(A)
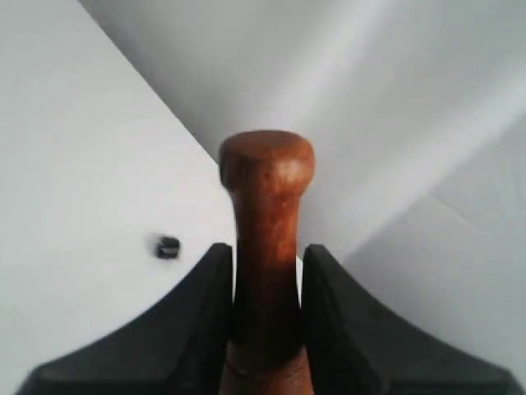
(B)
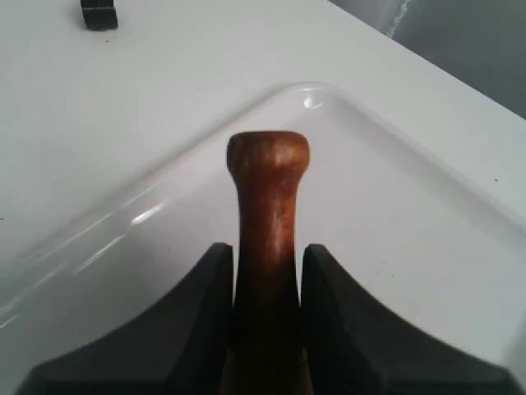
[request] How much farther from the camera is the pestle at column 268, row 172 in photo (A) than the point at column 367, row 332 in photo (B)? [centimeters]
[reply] 2.7 cm
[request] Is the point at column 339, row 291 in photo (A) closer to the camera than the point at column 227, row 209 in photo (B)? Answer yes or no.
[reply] yes
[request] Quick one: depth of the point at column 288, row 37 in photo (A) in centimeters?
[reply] 58.6 cm
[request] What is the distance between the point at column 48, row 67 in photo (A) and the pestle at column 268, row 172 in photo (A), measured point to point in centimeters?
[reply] 63.9 cm
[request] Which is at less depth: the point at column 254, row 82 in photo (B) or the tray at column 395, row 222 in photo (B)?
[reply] the tray at column 395, row 222 in photo (B)
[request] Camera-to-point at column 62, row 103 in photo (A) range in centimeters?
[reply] 57.3 cm
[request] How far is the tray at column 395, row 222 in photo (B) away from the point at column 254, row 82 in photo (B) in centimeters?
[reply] 13.0 cm
